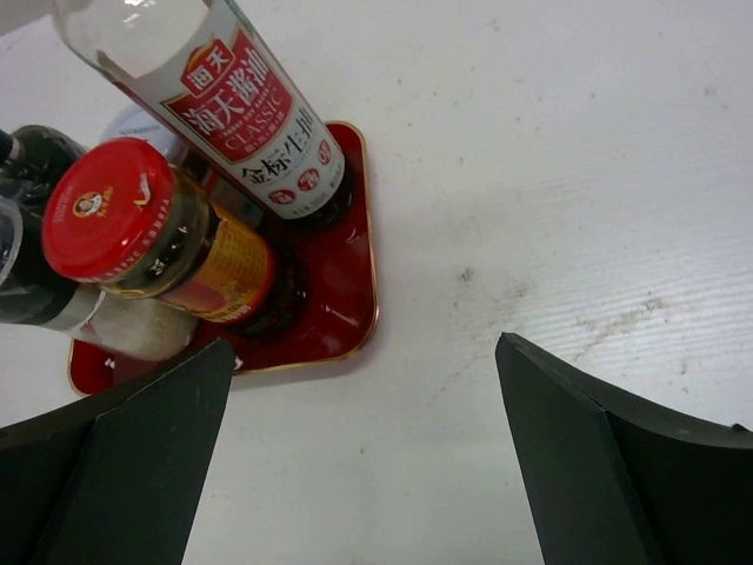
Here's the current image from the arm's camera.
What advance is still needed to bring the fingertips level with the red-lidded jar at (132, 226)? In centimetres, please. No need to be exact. 5 cm
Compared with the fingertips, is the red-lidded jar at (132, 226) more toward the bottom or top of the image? top
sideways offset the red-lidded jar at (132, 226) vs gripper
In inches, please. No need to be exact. 4 in to the left
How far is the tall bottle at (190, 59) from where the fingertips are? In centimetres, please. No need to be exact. 13 cm
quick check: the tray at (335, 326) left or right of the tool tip left
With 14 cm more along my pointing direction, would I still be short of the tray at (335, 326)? no
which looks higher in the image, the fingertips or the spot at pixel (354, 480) the fingertips
